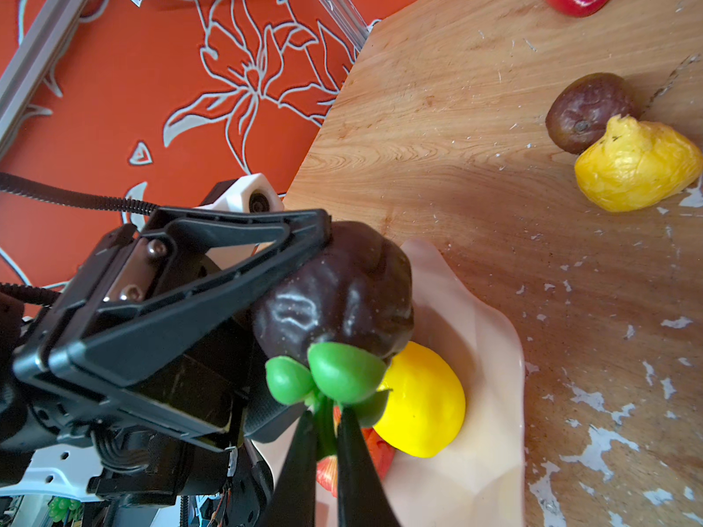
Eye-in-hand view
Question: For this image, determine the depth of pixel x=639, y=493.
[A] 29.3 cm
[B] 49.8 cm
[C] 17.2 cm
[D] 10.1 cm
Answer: [C]

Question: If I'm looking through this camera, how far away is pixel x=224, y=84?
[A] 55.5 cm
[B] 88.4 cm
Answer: [A]

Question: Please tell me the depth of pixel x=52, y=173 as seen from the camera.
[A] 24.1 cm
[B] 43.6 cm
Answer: [B]

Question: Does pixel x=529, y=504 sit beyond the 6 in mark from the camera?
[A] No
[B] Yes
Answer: [B]

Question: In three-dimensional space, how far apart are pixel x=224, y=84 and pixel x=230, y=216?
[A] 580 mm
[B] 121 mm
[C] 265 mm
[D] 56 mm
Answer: [A]

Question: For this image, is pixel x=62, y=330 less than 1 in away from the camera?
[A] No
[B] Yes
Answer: [A]

